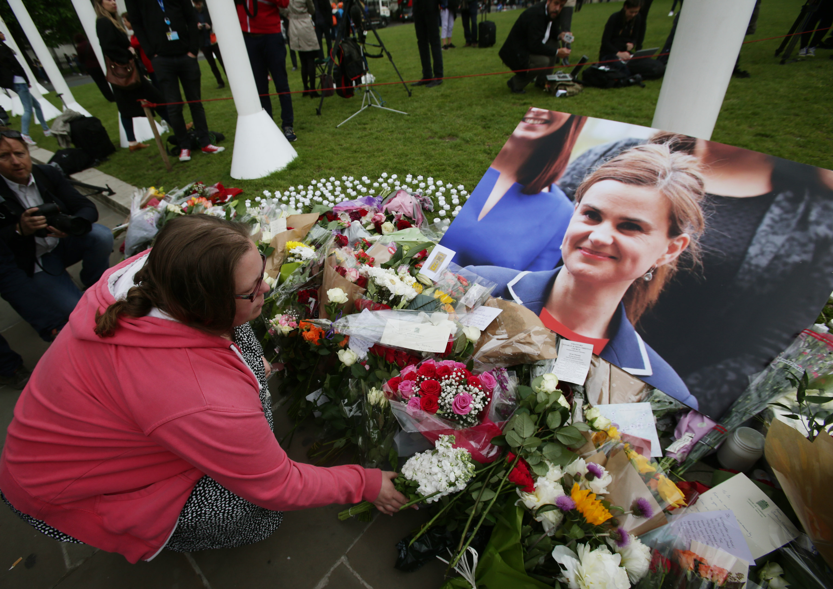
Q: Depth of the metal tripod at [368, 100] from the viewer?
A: 3.902 m.
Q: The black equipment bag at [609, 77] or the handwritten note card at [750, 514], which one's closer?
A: The handwritten note card sits closer.
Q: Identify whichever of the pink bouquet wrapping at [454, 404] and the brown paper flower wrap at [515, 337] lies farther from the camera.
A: The more distant is the brown paper flower wrap.
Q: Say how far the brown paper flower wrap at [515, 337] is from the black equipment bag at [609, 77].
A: Estimated: 3.272 m.
